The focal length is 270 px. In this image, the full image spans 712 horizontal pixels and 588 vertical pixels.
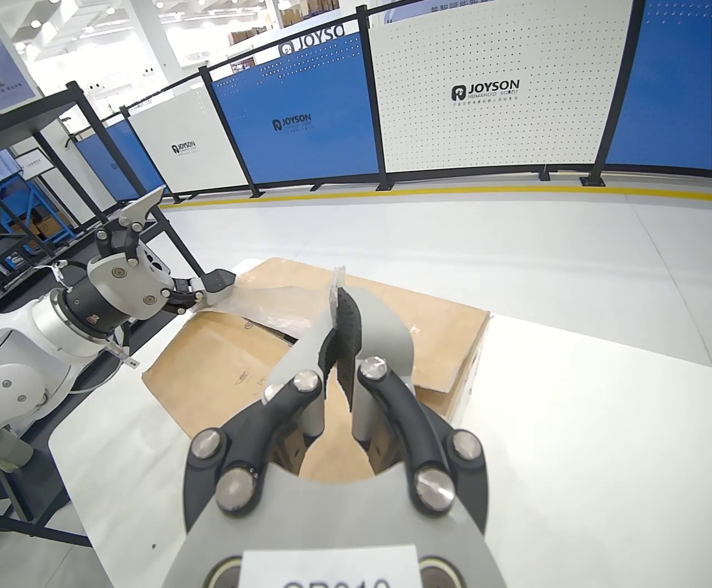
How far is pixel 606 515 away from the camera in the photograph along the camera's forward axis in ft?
0.790

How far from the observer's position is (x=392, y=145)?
2089 millimetres

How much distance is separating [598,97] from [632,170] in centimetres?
56.1

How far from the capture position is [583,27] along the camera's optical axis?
48.94 inches

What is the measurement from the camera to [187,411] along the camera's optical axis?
25.7 cm

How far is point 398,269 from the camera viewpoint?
4.961ft

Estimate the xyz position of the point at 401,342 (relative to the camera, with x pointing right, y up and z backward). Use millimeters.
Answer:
(18, -18, -96)

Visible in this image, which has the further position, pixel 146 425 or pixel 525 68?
pixel 525 68

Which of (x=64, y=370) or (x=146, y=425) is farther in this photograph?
(x=146, y=425)

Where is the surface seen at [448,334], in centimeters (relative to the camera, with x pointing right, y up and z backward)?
(9.4, -4.1, -25.5)

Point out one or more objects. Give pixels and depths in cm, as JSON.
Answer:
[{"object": "tape", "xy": [271, 303], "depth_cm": 32.0}, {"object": "table", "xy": [584, 445], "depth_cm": 28.8}, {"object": "cardboard", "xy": [433, 329], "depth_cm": 26.3}]

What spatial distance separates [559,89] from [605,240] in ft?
3.147

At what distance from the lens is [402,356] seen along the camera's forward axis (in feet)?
0.309

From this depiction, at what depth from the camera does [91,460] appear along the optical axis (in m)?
0.416

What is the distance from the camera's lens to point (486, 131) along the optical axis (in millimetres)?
1786

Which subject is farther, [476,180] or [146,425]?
[476,180]

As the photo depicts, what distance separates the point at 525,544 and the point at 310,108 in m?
2.457

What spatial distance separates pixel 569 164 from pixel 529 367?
2.106m
